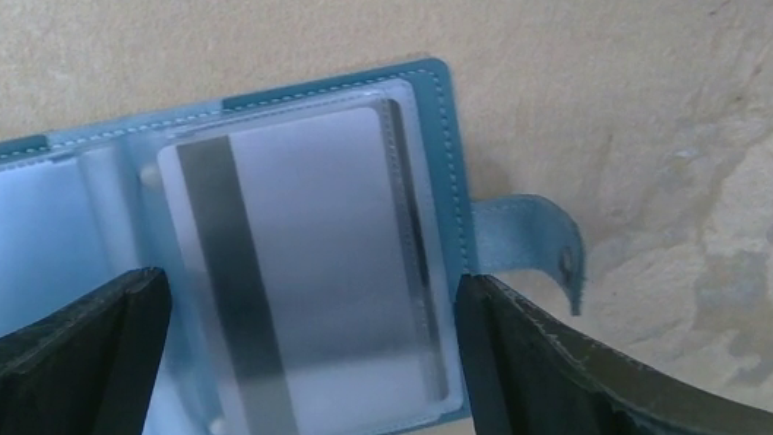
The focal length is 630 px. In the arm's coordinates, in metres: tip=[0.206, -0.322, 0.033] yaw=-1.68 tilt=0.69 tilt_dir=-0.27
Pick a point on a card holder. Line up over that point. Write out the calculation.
Card holder: pixel (285, 191)
Spot straight below the gripper: (306, 267)
Gap right in the image ≈ -0.005 m
Gap up in the image ≈ 0.020 m
Image right, in the arm's axes = (cos(yaw), sin(yaw)) = (cos(-1.68), sin(-1.68)) = (-0.109, -0.994)
Image up, in the arm's axes = (-sin(yaw), cos(yaw)) = (0.994, -0.109)
Move = gap right × image right + gap up × image up = -0.005 × (-0.109, -0.994) + 0.020 × (0.994, -0.109) = (0.020, 0.003) m
New position = tip + move = (0.206, -0.322) + (0.020, 0.003) = (0.226, -0.319) m
Distance to move = √(0.020² + 0.003²) = 0.02022 m
Lined up to begin with (within 0.02 m)? 0.02022 ≥ 0.02, so no
